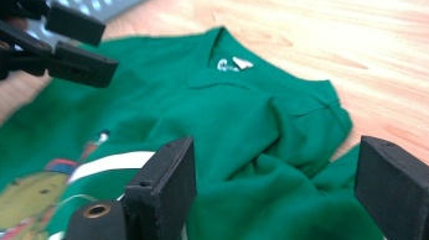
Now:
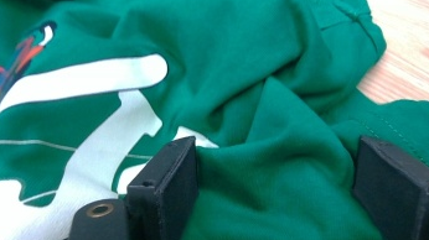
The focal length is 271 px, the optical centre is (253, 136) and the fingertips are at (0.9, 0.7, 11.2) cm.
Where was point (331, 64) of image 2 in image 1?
[305, 144]
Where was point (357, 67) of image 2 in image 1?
[326, 145]
